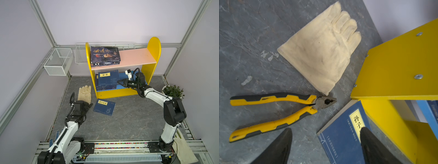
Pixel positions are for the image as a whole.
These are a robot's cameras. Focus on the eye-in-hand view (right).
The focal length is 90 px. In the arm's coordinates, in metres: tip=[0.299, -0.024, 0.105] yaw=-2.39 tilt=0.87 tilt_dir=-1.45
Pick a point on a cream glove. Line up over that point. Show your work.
Cream glove: pixel (319, 52)
Spot straight below the gripper: (297, 120)
Error right in the image ≈ 0.048 m
Error up in the image ≈ 0.135 m
Image right, in the arm's axes = (cos(yaw), sin(yaw)) = (cos(-2.39), sin(-2.39)) = (-0.731, -0.683)
Image up, in the arm's axes = (-sin(yaw), cos(yaw)) = (0.683, -0.731)
Move = error right × image right + error up × image up = 0.048 × (-0.731, -0.683) + 0.135 × (0.683, -0.731) = (0.057, -0.131) m
Goal = tip + move = (0.299, -0.024) + (0.057, -0.131) = (0.356, -0.155) m
Distance to move = √(0.057² + (-0.131)²) = 0.143 m
Lined up before moving (within 0.02 m)? 0.143 ≥ 0.02, so no
